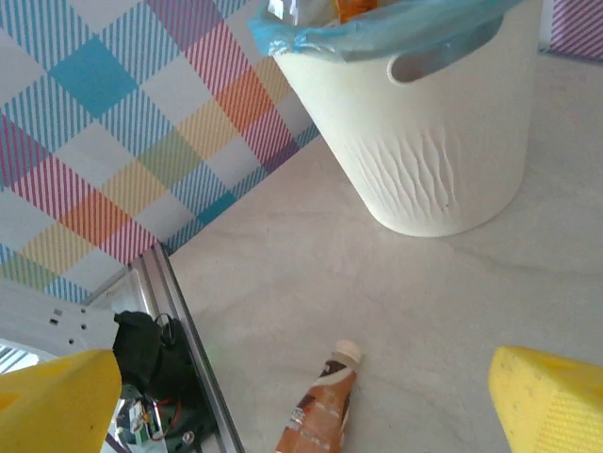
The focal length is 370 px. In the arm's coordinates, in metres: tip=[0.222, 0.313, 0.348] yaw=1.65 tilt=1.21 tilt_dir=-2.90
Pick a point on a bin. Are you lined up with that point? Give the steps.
Bin: pixel (428, 146)
Spot straight below the gripper: below the picture
Error right in the picture ≈ 0.064 m
Error up in the picture ≈ 0.255 m
Picture right, in the arm's axes = (cos(yaw), sin(yaw)) = (cos(1.65), sin(1.65)) = (-0.079, 0.997)
Picture up, in the arm's axes = (-sin(yaw), cos(yaw)) = (-0.997, -0.079)
Move = error right × picture right + error up × picture up = 0.064 × (-0.079, 0.997) + 0.255 × (-0.997, -0.079) = (-0.259, 0.044) m
New position = tip + move = (0.222, 0.313) + (-0.259, 0.044) = (-0.037, 0.357) m
Length of the move = √((-0.259)² + 0.044²) = 0.263 m
Lined up (within 0.02 m)? 0.263 ≥ 0.02, so no
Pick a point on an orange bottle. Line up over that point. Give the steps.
Orange bottle: pixel (317, 427)
Spot straight below the gripper: below the picture
Error right in the picture ≈ -0.107 m
Error up in the picture ≈ 0.056 m
Picture right, in the arm's axes = (cos(yaw), sin(yaw)) = (cos(1.65), sin(1.65)) = (-0.079, 0.997)
Picture up, in the arm's axes = (-sin(yaw), cos(yaw)) = (-0.997, -0.079)
Move = error right × picture right + error up × picture up = -0.107 × (-0.079, 0.997) + 0.056 × (-0.997, -0.079) = (-0.047, -0.111) m
New position = tip + move = (0.222, 0.313) + (-0.047, -0.111) = (0.175, 0.202) m
Length of the move = √((-0.047)² + (-0.111)²) = 0.121 m
Lined up to begin with (within 0.02 m)? 0.121 ≥ 0.02, so no
